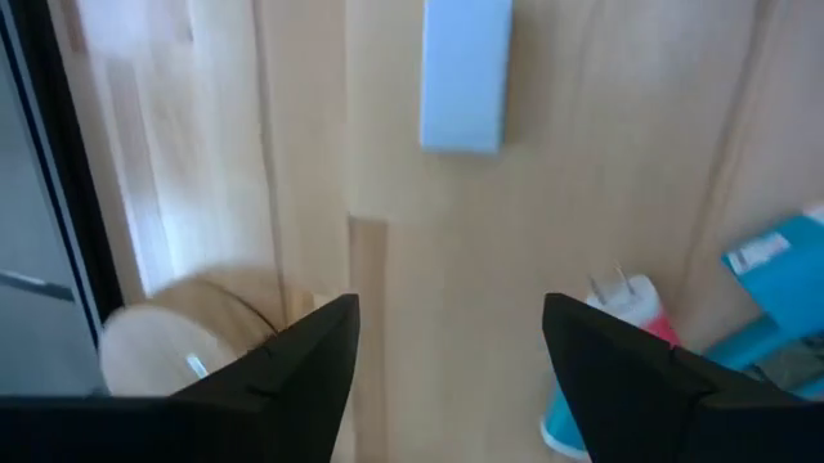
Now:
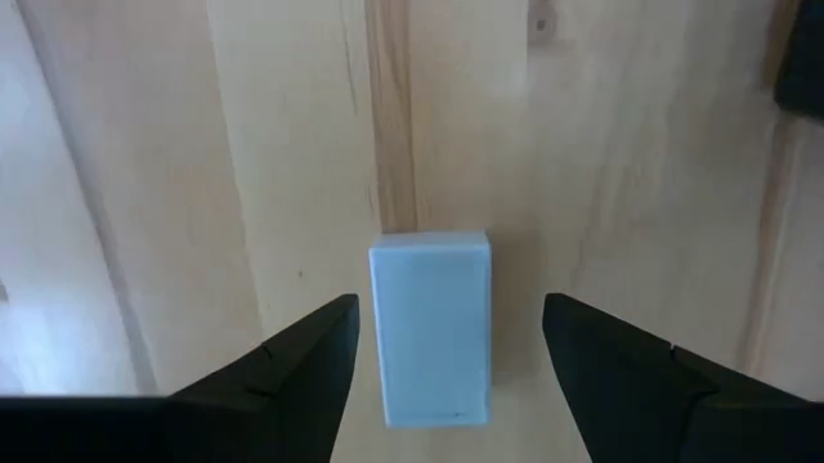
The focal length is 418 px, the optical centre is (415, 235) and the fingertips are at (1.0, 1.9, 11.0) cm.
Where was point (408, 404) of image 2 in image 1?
[438, 130]
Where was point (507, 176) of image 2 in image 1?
out of view
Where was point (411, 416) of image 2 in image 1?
[439, 139]
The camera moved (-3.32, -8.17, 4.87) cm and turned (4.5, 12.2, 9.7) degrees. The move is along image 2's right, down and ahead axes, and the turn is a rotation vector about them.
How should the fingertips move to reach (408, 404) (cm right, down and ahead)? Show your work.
Same point in image 1: (438, 130)
Lens distortion: small
Without the rotation = (438, 130) rotated by (-4.5, -12.2, -9.7) degrees = (334, 168)
Parallax in y = 168 − 404 = -236 px
Pixels from centre = 168 − 235 = -67 px
Depth = (focal length × move down − pixels from centre × move ahead) ÷ parallax = (418 × (-8.17) − (-67) × 4.87) ÷ (-236) = (-3415.06 − (-326.29)) ÷ (-236) = -3088.77 ÷ (-236) = 13.1 cm
Right of the camera = (x − centre x) × depth ÷ focal length = (408 − 415) × 13.1 ÷ 418 = -0.2 cm
Down from the camera = (y − centre y) × depth ÷ focal length = (404 − 235) × 13.1 ÷ 418 = 5.3 cm
Offset = (right, down, depth) − fingertips = (-0.2, 5.3, 13.1) − (1.0, 1.9, 11.0) = (-1.2, 3.4, 2.1) cm
Between the fingers? no
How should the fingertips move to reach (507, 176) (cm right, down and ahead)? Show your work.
Same point in image 1: out of view, so can't triangulate
Depth by eye ≈ 12.5 cm
Right of the camera = (x − centre x) × depth ÷ focal length = (507 − 415) × 12.5 ÷ 418 = 2.8 cm
Down from the camera = (y − centre y) × depth ÷ focal length = (176 − 235) × 12.5 ÷ 418 = -1.8 cm
Offset = (right, down, depth) − fingertips = (2.8, -1.8, 12.5) − (1.0, 1.9, 11.0) = (1.8, -3.7, 1.5) cm
Between the fingers? no
